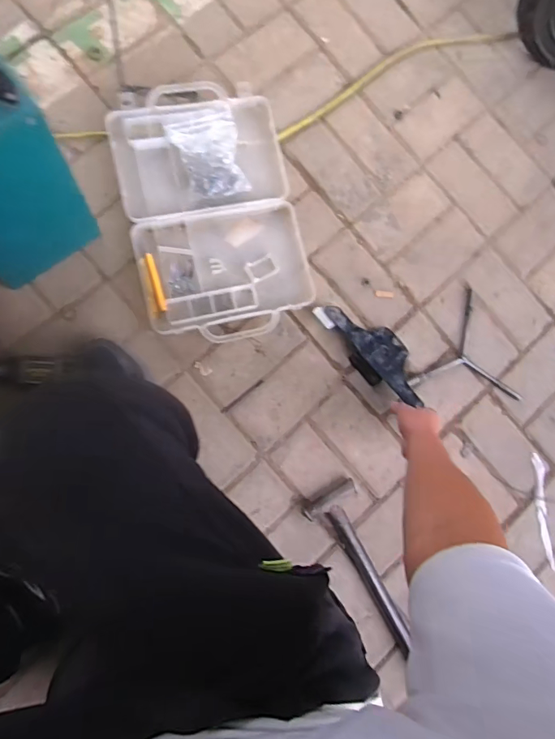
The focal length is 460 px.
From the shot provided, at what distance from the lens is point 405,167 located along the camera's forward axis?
0.873 meters

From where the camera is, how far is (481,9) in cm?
92.4

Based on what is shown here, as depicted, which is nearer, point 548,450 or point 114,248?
point 114,248

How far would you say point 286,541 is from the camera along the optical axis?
779mm

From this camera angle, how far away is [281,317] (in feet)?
2.671

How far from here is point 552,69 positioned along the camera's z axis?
0.920 m

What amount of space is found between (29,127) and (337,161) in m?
0.539

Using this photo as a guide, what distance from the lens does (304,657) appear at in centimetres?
37.5

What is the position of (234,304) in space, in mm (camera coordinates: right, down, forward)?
(-74, -111, 783)

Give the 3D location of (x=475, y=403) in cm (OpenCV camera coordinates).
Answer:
(36.7, 6.4, 85.1)

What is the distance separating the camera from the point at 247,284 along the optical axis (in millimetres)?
796

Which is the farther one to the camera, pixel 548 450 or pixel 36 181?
pixel 548 450

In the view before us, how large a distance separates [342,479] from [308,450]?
74mm

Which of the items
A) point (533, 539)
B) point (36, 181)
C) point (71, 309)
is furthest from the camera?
point (533, 539)

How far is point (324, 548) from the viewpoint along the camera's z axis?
786 millimetres

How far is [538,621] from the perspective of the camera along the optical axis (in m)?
0.271

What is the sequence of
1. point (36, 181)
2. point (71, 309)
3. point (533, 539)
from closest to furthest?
point (36, 181) → point (71, 309) → point (533, 539)

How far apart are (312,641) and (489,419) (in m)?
0.608

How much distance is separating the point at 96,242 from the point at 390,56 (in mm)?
670

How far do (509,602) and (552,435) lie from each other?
2.252 ft

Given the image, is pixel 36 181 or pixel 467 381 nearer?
pixel 36 181

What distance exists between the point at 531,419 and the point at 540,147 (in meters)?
0.550

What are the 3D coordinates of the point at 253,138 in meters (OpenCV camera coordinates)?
(-0.042, -0.406, 0.807)
